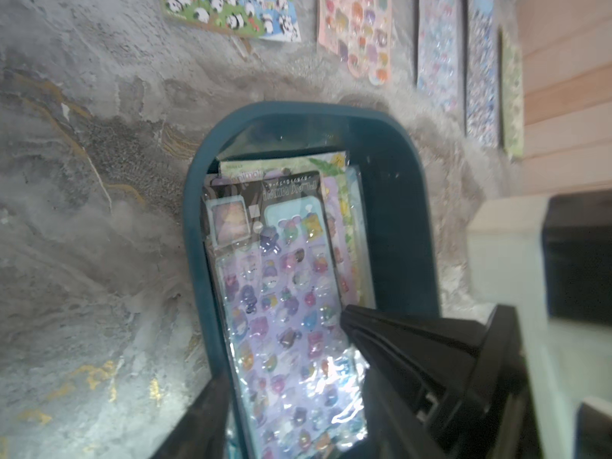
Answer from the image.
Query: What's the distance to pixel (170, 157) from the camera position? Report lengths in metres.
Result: 0.15
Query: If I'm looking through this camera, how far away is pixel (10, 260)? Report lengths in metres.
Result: 0.11
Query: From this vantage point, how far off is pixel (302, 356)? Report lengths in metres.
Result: 0.16
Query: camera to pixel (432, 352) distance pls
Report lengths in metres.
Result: 0.13
